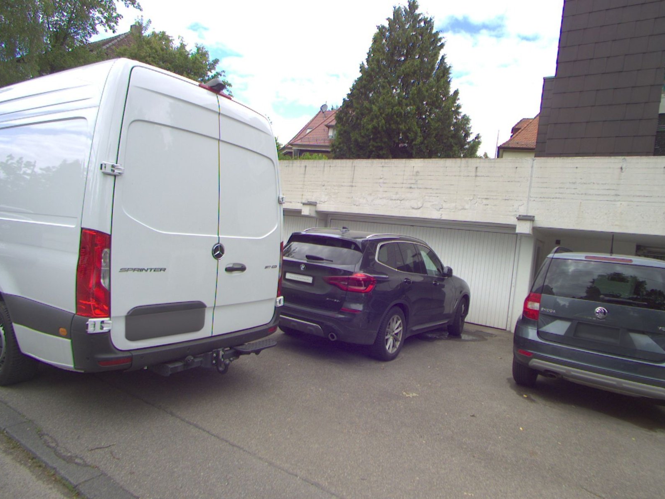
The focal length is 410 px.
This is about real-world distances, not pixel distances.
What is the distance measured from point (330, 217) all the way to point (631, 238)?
274 inches

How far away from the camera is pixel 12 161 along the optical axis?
361 centimetres

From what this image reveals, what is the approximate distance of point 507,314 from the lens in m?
8.63

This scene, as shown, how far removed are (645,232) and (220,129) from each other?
285 inches

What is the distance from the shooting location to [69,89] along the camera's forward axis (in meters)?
3.25

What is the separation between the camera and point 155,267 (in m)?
3.08

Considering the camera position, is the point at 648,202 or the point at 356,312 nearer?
the point at 356,312

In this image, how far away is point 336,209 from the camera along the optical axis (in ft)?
34.7

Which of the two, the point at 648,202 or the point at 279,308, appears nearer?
the point at 279,308

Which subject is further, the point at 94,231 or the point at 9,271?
the point at 9,271

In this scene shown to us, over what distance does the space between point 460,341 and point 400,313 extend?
237 centimetres

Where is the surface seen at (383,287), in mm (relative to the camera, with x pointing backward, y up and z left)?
(-5081, -464, -649)

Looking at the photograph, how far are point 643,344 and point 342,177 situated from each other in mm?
7762

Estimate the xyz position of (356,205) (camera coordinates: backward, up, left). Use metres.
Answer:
(-10.24, 1.06, -0.62)

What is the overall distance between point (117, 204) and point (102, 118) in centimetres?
57

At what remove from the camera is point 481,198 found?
8485mm

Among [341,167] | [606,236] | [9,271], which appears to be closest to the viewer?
[9,271]

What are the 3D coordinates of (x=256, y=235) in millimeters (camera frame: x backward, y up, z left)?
(-3899, 119, 707)

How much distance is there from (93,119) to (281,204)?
177 centimetres

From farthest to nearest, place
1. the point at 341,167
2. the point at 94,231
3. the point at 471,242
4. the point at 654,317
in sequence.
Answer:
1. the point at 341,167
2. the point at 471,242
3. the point at 654,317
4. the point at 94,231

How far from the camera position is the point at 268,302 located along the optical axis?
4.11 meters

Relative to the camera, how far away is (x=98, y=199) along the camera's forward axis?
2844 millimetres

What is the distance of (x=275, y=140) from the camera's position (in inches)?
165
